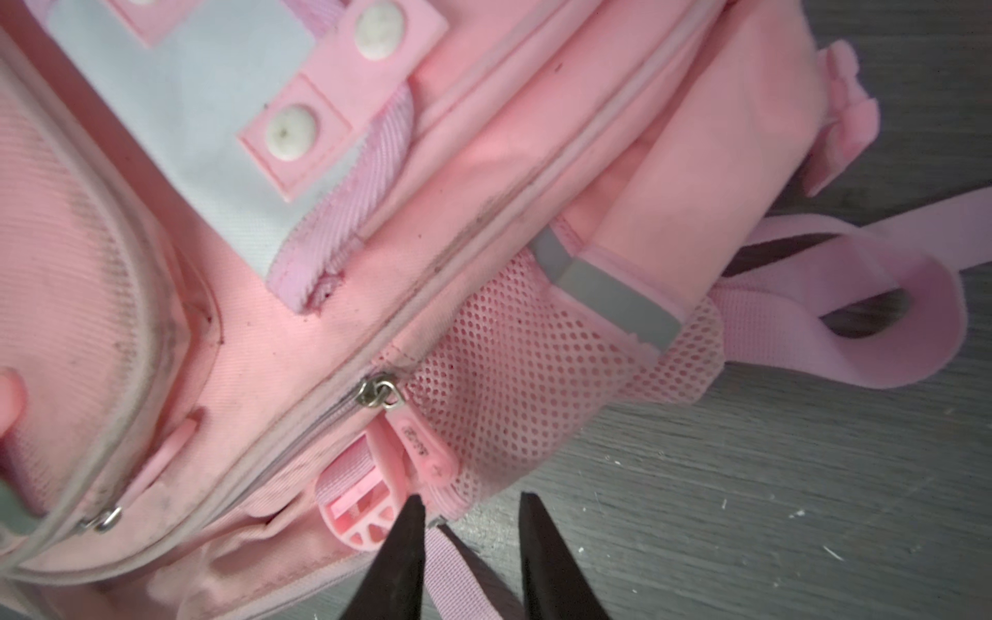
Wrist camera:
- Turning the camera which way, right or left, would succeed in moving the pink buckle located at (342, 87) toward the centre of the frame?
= left
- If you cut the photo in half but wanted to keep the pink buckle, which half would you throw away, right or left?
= right
